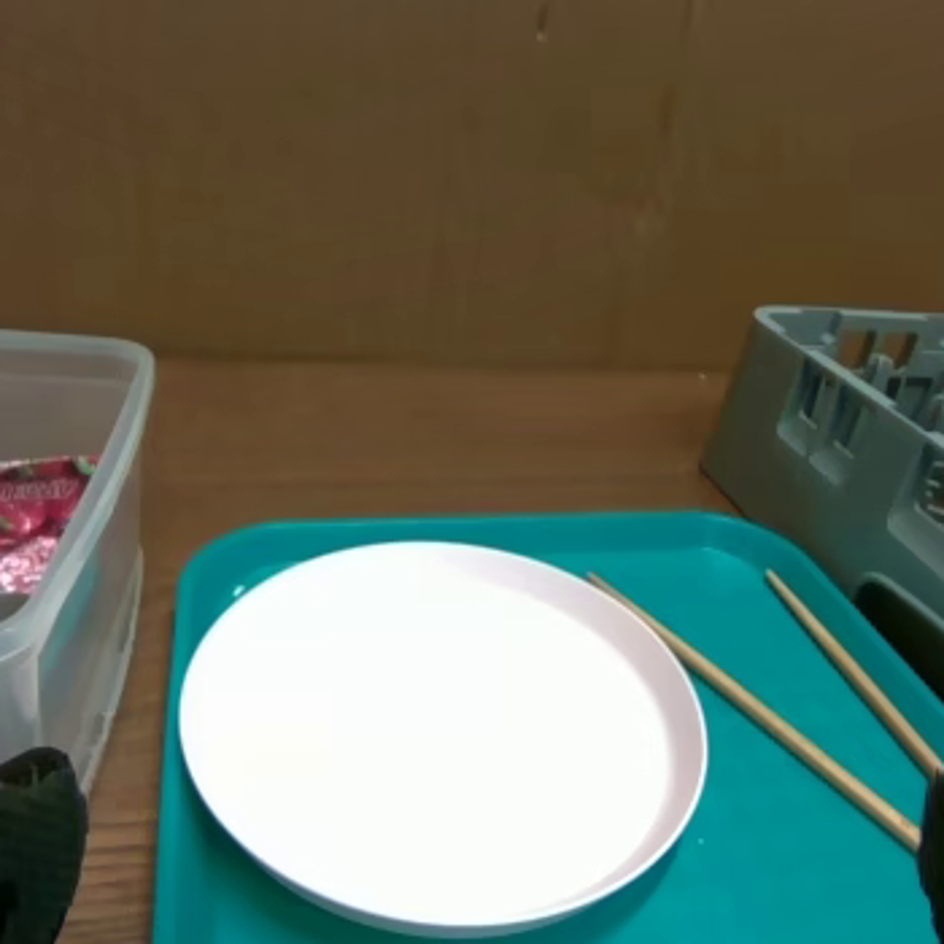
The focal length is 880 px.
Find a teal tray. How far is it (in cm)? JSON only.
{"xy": [783, 888], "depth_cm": 29.1}
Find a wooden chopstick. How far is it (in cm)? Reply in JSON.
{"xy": [748, 702], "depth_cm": 36.1}
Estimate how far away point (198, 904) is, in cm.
25.3
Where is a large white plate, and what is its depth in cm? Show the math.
Pixel: (446, 737)
Opposite edges: (182, 739), (705, 739)
Apparent size = 705 − 182 = 523 px
True size ≈ 18.4 cm
Distance = focal length × true size ÷ apparent size = 880 × 18.4 ÷ 523 = 31.0 cm
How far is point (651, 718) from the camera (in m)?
0.340
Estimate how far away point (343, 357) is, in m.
0.621
